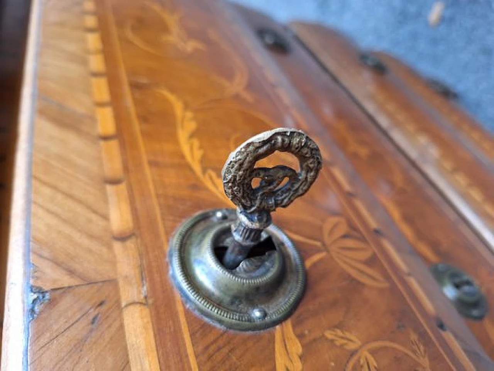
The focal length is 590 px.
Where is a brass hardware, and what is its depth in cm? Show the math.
Location: (247, 239)
Edge pixels: (216, 324), (286, 130)
Size in pixels = √((286 − 216)² + (324 − 130)²) = 206 px
True size ≈ 6.2 cm
Distance = focal length × true size ÷ size in pixels = 590 × 6.2 ÷ 206 = 17.8 cm
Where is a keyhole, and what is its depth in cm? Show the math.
Location: (252, 252)
Edge pixels: (214, 252), (275, 246)
Size in pixels = √((275 − 214)² + (252 − 246)²) = 61 px
True size ≈ 2.0 cm
Distance = focal length × true size ÷ size in pixels = 590 × 2.0 ÷ 61 = 19.3 cm
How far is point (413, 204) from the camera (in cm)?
25.9
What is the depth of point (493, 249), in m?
0.25
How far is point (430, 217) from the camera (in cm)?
25.5
